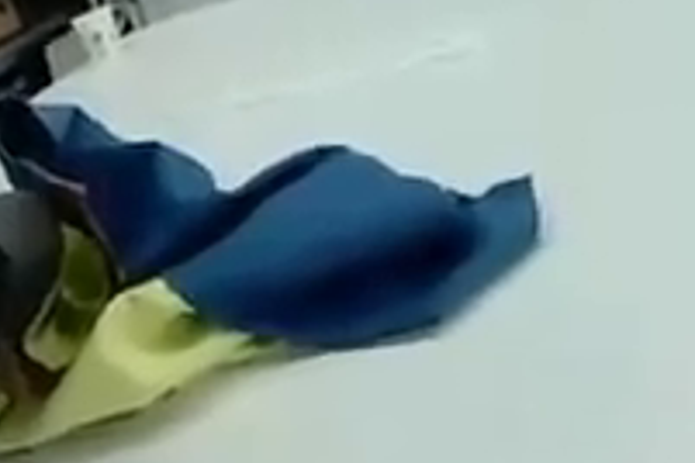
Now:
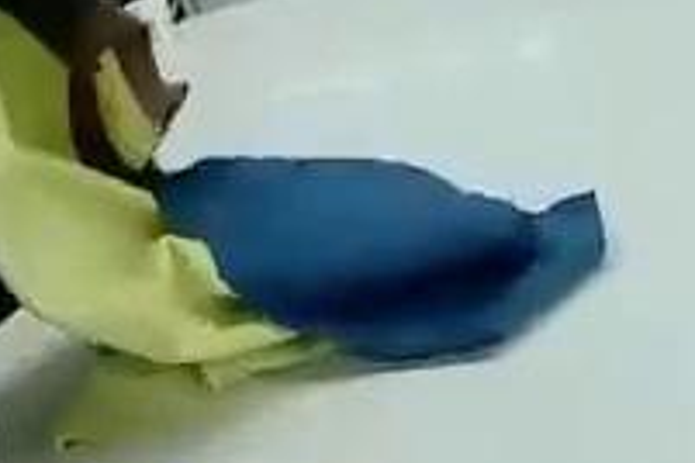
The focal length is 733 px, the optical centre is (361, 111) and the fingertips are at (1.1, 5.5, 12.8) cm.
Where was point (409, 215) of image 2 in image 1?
[354, 205]
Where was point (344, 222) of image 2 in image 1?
[292, 218]
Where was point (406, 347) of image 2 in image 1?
[354, 333]
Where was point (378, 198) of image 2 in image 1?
[324, 190]
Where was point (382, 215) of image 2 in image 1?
[328, 207]
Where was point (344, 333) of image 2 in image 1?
[295, 329]
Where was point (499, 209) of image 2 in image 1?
[438, 193]
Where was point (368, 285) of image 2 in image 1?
[317, 278]
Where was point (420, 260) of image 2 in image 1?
[366, 249]
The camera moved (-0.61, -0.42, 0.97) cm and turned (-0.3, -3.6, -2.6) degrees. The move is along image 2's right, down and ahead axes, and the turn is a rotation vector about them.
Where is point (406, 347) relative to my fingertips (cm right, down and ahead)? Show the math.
In image 1: (354, 333)
Lens distortion: too large to triangulate
Depth by eye ≈ 26.9 cm
Right of the camera ≈ 1.7 cm
Down from the camera ≈ 9.0 cm
Offset = (right, down, depth) − fingertips = (1.7, 9.0, 26.9) − (1.1, 5.5, 12.8) = (0.6, 3.5, 14.1) cm
If I closed now, would that point be between the fingertips? no
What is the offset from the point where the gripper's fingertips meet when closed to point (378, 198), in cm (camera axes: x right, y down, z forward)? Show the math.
In image 1: (324, 190)
Lens distortion: small
With the camera's turn undone = (324, 190) rotated by (0.3, 3.6, 2.6) degrees = (367, 185)
Parallax in y = 185 − 198 = -13 px
Pixels from centre = 185 − 111 = 74 px
Depth = (focal length × move down − pixels from centre × move ahead) / parallax = (733 × (-0.42) − 74 × 0.97) / (-13) = (-307.86 − 71.78) / (-13) = -379.64 / (-13) = 29.2 cm
Right of the camera = (x − centre x) × depth / focal length = (378 − 361) × 29.2 / 733 = 0.7 cm
Down from the camera = (y − centre y) × depth / focal length = (198 − 111) × 29.2 / 733 = 3.5 cm
Offset = (right, down, depth) − fingertips = (0.7, 3.5, 29.2) − (1.1, 5.5, 12.8) = (-0.4, -2.0, 16.4) cm
If I closed now, would that point be between the fingertips? no
